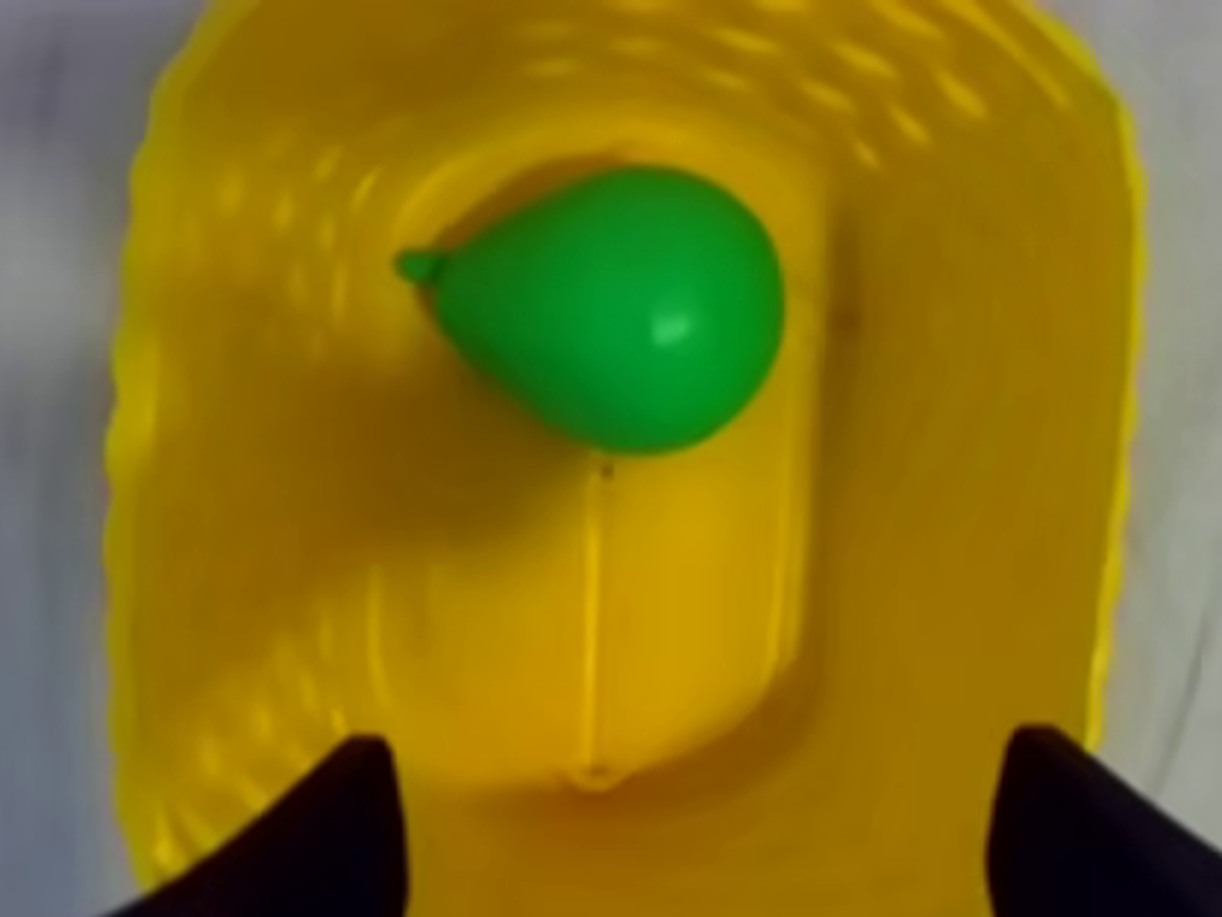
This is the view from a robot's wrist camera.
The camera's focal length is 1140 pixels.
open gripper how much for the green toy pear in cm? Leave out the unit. 7.0
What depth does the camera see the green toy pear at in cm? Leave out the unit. 22.8
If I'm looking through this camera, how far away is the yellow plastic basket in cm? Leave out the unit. 23.5
